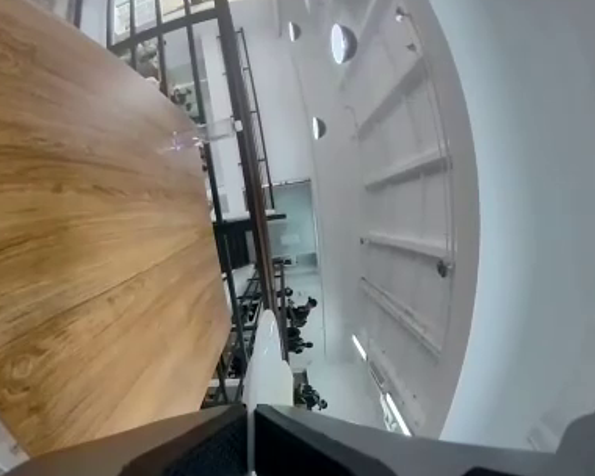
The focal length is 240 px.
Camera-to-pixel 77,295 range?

In this image, the depth of pixel 77,295 is roughly 235 millimetres.

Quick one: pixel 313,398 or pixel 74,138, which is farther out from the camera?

In terms of distance to the camera, between pixel 74,138 and pixel 313,398 the larger belongs to pixel 313,398.

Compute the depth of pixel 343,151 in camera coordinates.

Judging by eye, pixel 343,151 is 5300 millimetres from the camera.

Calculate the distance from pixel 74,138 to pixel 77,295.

The distance separating pixel 74,138 and pixel 77,295 is roughly 253 millimetres.

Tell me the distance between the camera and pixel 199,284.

The estimated depth of pixel 199,284 from the camera is 738 millimetres.

